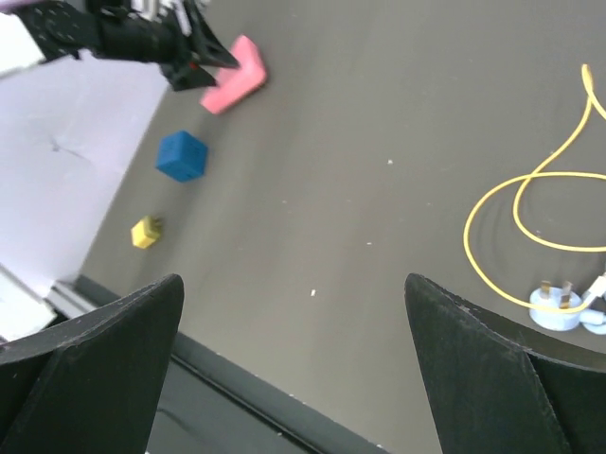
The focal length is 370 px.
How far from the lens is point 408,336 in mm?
376

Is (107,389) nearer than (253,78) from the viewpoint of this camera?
Yes

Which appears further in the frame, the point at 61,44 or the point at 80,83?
the point at 80,83

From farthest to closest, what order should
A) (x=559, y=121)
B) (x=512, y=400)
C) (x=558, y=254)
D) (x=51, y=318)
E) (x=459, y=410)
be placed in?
(x=51, y=318)
(x=559, y=121)
(x=558, y=254)
(x=459, y=410)
(x=512, y=400)

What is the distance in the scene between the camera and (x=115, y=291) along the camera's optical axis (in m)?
0.660

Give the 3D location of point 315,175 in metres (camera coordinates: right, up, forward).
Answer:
(0.018, 0.075, 0.511)

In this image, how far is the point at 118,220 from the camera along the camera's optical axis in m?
0.735

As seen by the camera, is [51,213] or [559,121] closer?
[559,121]

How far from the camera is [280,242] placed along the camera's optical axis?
503mm

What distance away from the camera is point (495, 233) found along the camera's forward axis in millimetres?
366

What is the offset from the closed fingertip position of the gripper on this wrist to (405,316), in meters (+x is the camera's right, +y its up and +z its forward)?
(0.110, -0.069, 0.235)

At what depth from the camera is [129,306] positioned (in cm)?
10.4

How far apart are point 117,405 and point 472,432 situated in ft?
0.298

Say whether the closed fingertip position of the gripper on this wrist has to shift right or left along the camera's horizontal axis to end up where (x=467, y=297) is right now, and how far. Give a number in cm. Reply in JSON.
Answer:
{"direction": "right", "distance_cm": 16.4}

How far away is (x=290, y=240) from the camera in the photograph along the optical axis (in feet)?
1.625

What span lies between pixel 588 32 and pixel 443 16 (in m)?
0.172

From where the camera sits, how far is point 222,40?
769 mm

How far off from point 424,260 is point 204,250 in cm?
33.7

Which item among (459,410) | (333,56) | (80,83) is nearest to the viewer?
(459,410)

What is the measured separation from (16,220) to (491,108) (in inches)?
32.91

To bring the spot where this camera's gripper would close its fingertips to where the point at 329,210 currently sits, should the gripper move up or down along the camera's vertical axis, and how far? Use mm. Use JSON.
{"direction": "up", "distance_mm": 46}

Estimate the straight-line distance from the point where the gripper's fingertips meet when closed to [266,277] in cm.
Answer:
35.2

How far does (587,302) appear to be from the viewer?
28.5cm

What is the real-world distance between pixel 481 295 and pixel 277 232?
26.6 centimetres

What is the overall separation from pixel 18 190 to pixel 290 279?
1.959 feet

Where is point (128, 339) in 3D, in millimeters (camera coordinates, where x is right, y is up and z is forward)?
(-48, -30, 101)

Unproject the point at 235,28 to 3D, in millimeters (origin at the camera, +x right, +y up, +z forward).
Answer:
(-139, 414, 757)
